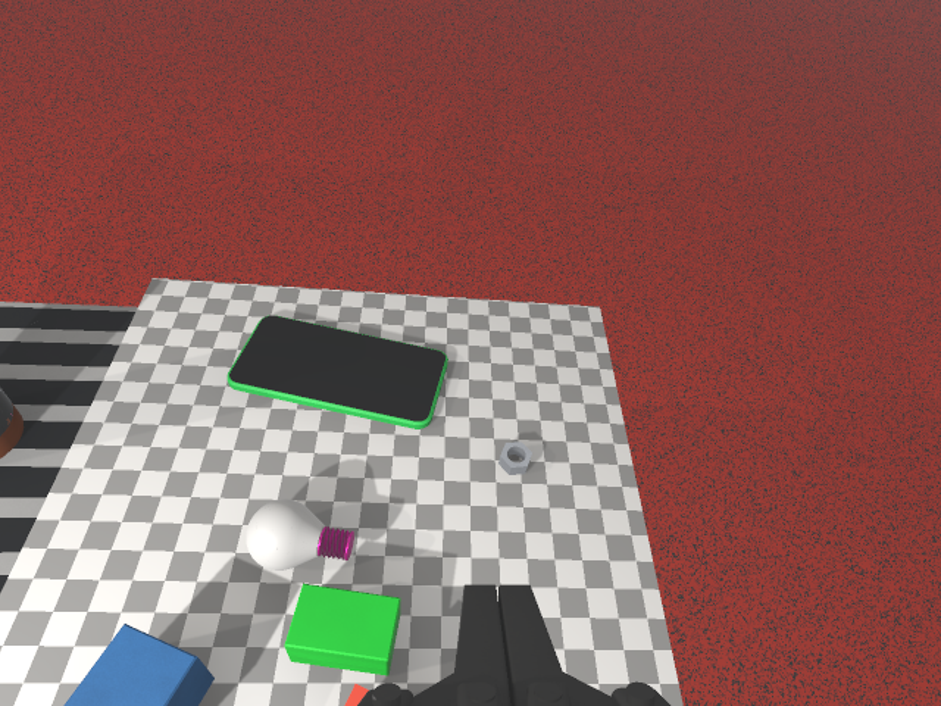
Side offset from my fingertips to the nut? Give it in cm.
Answer:
right: 3.1
How far must the end effector move forward until its tips are level with the block located at (344, 630)? Give it in cm. Leave out the unit.
Answer:
16.4
Looking at the image, how far left or right of the fingertips is the cube located at (143, 674)? Give it in cm.
Answer:
left: 15.2
In order to align with the phone, should the arm translate left or right?
Answer:
left
how far to strafe and how far to raise or lower to aim at the block located at (344, 630)
Give it in cm.
Answer:
left: 6.7, then down: 9.3
Check: the bulb lies to the left of the end effector?
Answer:
Yes
How far off is the nut from whoever took this picture? Give it in cm. Leave out the unit.
Answer:
42.3
